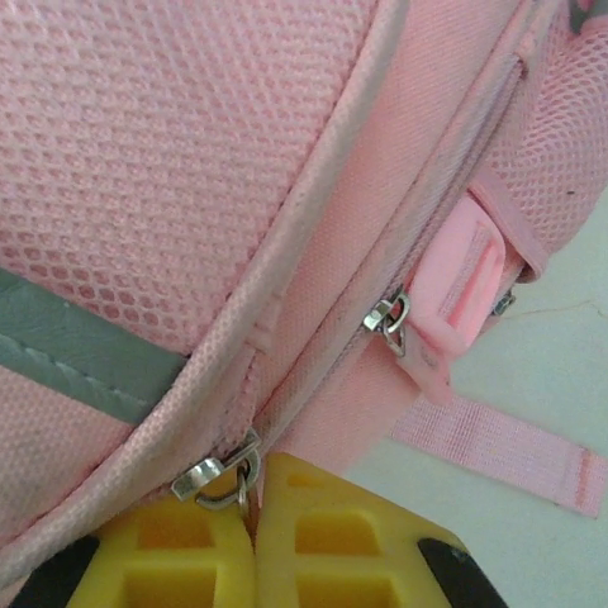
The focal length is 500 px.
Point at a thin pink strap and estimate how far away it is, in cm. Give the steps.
Location: (469, 433)
Endpoints: (493, 477), (516, 420)
Apparent span = √((516 − 493)² + (477 − 420)²) = 61 px
Physical span ≈ 2.5 cm
Depth = focal length × physical span ÷ apparent span = 500 × 2.5 ÷ 61 = 20.5 cm
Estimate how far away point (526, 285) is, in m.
0.207
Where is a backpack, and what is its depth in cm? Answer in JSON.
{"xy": [170, 241], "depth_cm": 5.7}
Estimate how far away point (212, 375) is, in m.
0.059
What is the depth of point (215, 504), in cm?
7.2
